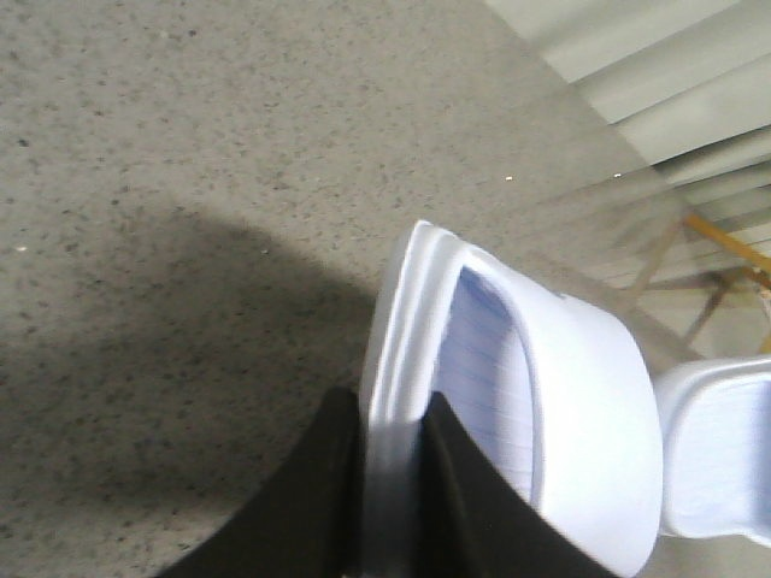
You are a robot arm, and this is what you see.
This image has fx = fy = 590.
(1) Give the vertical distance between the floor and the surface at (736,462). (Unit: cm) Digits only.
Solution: 12.2
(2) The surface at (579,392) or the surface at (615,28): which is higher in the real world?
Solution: surface at (579,392)
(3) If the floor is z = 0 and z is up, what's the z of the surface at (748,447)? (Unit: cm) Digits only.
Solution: 12.9
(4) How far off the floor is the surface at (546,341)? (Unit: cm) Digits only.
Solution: 11.9
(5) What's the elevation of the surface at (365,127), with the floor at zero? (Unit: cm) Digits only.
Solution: 0.0
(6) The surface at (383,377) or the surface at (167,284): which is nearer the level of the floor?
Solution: surface at (167,284)
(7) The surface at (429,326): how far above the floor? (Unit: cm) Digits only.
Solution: 11.8
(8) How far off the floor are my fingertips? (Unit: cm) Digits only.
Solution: 10.9
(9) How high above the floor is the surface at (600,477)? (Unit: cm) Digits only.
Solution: 11.7
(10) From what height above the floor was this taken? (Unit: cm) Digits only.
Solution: 18.5
